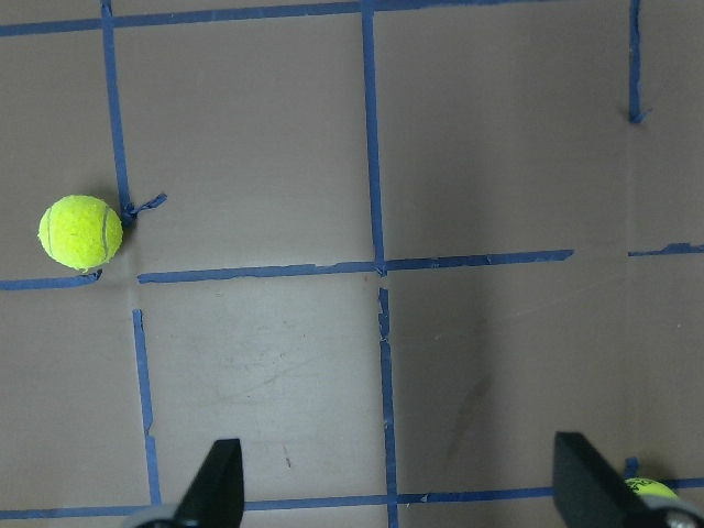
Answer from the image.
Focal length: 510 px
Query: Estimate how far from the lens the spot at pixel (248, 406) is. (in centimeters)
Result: 50.6 centimeters
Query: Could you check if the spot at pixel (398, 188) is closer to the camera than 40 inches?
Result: Yes
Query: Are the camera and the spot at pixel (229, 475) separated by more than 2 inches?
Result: Yes
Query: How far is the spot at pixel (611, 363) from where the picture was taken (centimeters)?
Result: 49.8 centimeters
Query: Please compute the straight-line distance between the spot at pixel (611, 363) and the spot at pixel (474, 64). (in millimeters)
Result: 316 millimeters
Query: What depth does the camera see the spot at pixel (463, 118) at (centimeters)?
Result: 47.4 centimeters
